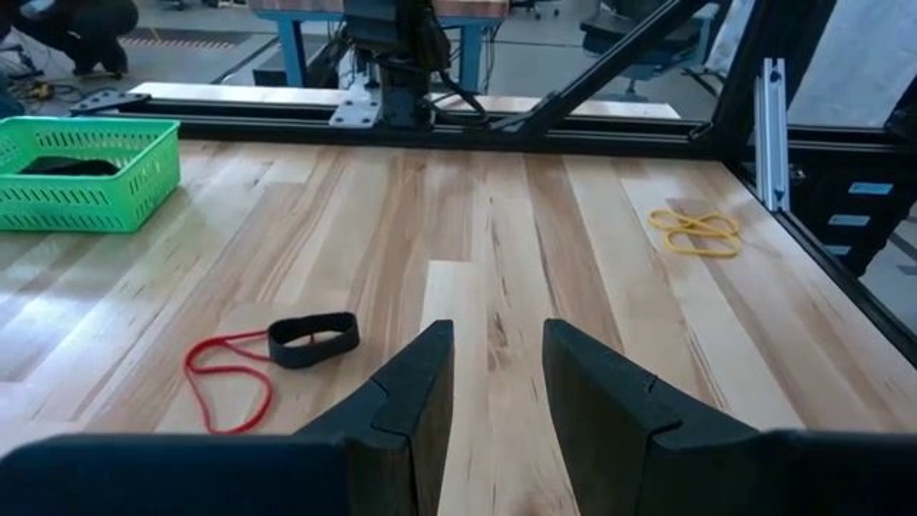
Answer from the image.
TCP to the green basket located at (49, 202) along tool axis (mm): 247
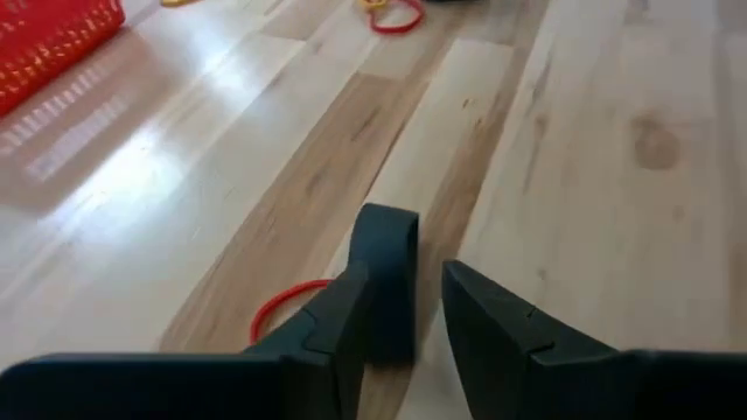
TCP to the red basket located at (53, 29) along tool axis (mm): 153
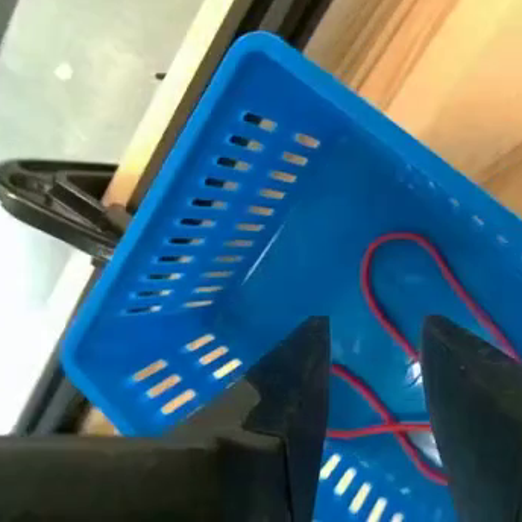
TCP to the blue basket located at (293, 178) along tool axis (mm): 67
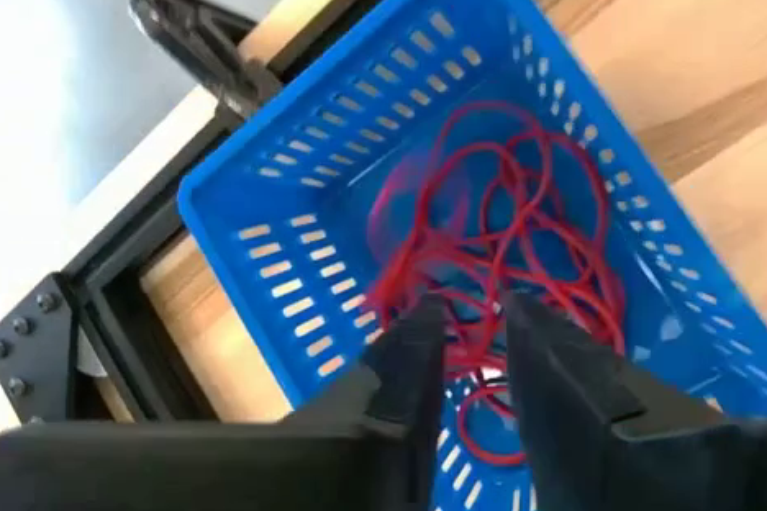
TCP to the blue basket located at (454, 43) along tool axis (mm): 67
